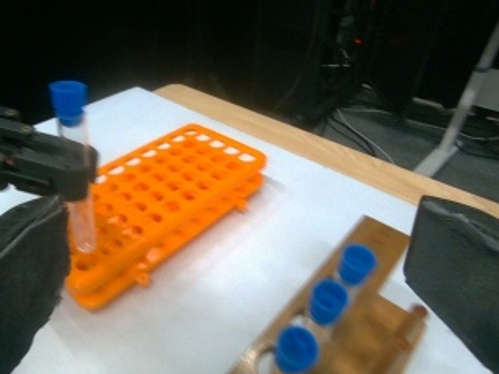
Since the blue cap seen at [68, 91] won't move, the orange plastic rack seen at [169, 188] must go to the left in the image to meet it.
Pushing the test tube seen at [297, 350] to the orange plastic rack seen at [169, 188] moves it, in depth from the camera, farther
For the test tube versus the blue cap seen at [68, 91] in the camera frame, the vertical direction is down.
